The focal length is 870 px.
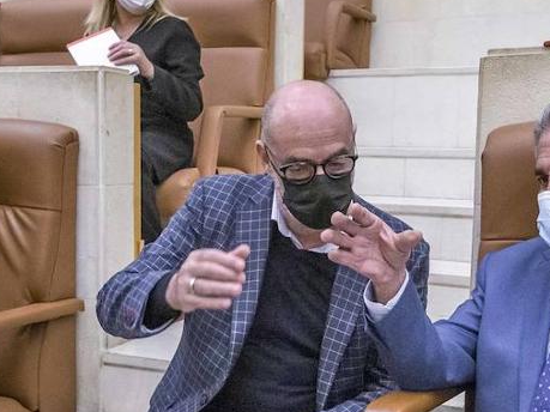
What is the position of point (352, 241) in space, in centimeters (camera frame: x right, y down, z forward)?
(11, 5, 128)

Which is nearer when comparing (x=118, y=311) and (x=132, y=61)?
(x=118, y=311)

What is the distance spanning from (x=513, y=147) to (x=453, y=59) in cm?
346

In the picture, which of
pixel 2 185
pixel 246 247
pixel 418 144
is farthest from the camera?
pixel 418 144

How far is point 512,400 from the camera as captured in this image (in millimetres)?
1273

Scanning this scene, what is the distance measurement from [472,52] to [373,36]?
59 centimetres

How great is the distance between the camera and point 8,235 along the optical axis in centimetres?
196

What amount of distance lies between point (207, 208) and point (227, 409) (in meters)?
0.37

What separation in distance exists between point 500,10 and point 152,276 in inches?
144

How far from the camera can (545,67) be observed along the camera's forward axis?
165 cm

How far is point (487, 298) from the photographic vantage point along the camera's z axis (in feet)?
4.56

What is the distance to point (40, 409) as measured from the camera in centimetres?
198

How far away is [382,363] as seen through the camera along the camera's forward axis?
1539 millimetres

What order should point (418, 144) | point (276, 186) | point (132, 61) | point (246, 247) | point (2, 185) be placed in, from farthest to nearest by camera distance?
point (418, 144) > point (132, 61) > point (2, 185) > point (276, 186) > point (246, 247)

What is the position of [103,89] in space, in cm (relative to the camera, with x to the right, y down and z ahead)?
(-41, -27, 205)

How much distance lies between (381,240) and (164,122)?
153 cm

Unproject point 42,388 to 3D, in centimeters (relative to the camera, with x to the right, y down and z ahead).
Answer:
(-54, 42, 198)

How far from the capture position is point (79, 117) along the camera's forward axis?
6.79 ft

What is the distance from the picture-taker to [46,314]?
1.90 metres

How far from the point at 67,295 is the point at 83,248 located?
0.12 metres

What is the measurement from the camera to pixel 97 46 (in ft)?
7.87

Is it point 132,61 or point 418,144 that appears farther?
point 418,144

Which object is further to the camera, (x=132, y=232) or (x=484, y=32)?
(x=484, y=32)
